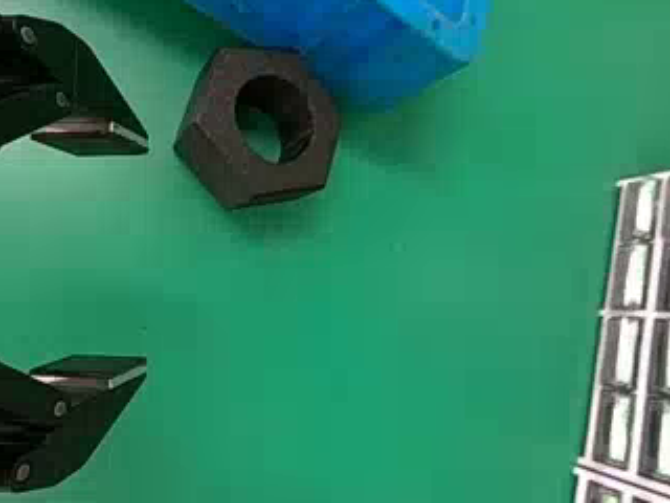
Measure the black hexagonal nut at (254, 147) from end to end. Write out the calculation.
Actual size ≈ 9.4 cm
Edge pixels: (240, 207), (279, 50)
Size in the image = √((279 - 240)² + (207 - 50)²) = 162 px
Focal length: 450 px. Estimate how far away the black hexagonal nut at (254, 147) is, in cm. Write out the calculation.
Distance from the camera = focal length · actual size / size in the image = 450 · 9.4 / 162 = 26.1 cm
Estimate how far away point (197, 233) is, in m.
0.28
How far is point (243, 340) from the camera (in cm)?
29.3
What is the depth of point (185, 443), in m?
0.27
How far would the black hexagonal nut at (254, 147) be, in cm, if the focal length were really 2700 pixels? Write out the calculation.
Distance from the camera = focal length · actual size / size in the image = 2700 · 9.4 / 162 = 156.7 cm
